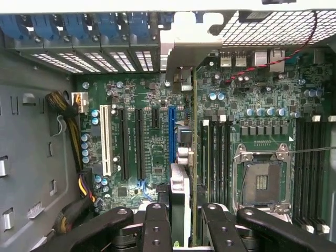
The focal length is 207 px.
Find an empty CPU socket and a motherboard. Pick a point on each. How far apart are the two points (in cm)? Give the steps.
Empty CPU socket: at (261, 180), depth ~ 27.0 cm
Motherboard: at (131, 95), depth ~ 25.6 cm
Difference across the image ~ 20.1 cm
Depth difference = 27.0 - 25.6 = 1.4 cm
Total distance = sqrt(difference across the image**2 + depth difference**2) = sqrt(20.1**2 + 1.4**2) = 20.1 cm
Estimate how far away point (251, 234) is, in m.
0.094
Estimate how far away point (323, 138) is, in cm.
26.5
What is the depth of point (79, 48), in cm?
14.7
